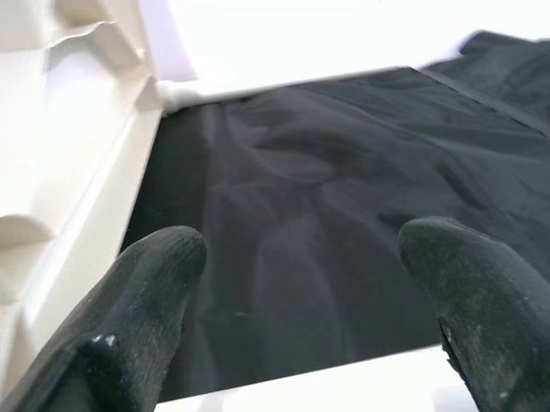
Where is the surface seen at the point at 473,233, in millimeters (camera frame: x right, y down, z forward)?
(45, 7, 78)

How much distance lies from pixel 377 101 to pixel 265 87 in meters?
0.159

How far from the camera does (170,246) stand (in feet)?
0.266

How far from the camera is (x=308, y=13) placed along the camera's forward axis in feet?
1.564

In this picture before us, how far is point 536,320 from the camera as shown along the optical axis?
58mm

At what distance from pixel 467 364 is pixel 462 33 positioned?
57.8 cm

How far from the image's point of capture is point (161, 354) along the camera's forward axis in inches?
2.80

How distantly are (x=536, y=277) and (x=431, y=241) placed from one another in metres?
0.026

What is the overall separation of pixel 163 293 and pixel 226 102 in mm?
483

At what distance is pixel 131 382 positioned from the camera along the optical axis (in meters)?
0.061

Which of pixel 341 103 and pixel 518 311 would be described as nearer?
pixel 518 311

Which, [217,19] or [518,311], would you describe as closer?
[518,311]

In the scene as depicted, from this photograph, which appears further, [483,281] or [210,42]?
[210,42]

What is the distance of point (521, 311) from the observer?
61 millimetres

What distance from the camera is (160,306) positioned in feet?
0.232

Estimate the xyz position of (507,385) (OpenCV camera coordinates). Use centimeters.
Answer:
(4.1, 3.2, 6.1)

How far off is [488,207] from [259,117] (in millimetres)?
299

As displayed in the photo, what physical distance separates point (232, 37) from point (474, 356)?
0.490 meters

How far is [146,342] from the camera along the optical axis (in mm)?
66

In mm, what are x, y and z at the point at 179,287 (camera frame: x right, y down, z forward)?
(-22, 20, 80)

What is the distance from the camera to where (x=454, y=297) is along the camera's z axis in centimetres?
7.4
